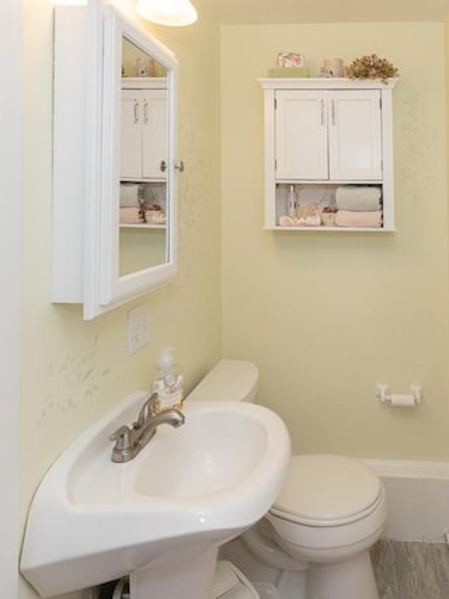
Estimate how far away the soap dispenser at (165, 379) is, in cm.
133.3
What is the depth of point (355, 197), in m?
2.246
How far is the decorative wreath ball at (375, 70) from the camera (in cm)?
221.5
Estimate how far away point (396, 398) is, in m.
2.342
